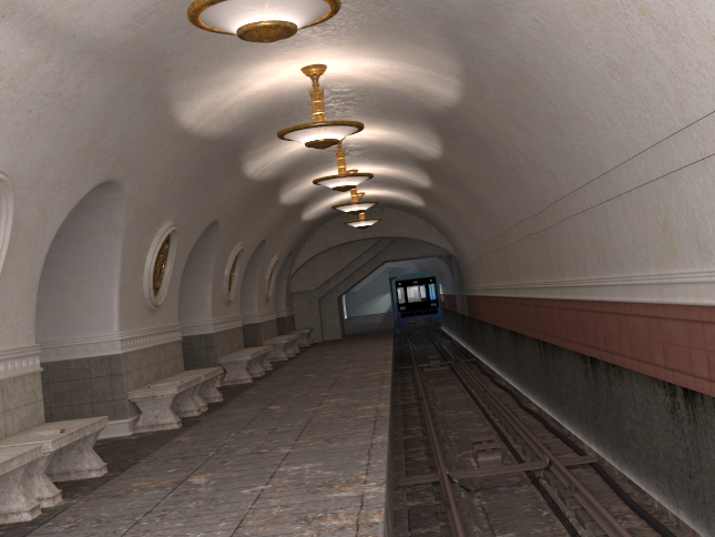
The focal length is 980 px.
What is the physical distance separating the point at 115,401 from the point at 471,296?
18.2 metres

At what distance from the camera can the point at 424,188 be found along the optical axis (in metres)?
22.2

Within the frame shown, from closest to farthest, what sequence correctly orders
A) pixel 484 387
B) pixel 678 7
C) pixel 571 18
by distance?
pixel 678 7
pixel 571 18
pixel 484 387

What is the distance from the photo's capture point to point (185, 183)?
43.6ft

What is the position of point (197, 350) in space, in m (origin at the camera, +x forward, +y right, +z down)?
(18.01, -2.88, 1.46)

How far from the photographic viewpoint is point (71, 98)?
8267 mm

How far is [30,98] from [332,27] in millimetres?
3236

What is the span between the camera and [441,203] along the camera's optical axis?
23.1m

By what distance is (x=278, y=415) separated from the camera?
12.1m

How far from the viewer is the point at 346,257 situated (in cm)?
3142

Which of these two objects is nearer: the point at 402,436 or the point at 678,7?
the point at 678,7

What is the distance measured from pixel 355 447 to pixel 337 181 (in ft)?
25.1

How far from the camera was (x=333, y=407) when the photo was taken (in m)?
12.2

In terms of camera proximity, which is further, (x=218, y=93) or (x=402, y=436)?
(x=402, y=436)

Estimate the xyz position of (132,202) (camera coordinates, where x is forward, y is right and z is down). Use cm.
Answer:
(1157, -262, -77)

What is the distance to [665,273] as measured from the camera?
25.9 feet

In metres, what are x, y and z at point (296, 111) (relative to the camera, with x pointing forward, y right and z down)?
(13.61, -0.84, -2.18)

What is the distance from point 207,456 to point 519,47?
472 cm

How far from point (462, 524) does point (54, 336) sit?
18.2 feet

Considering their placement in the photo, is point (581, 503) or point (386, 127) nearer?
point (581, 503)

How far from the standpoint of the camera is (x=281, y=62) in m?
10.8

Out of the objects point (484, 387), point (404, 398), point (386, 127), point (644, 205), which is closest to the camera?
point (644, 205)

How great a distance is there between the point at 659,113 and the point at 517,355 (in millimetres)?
13738
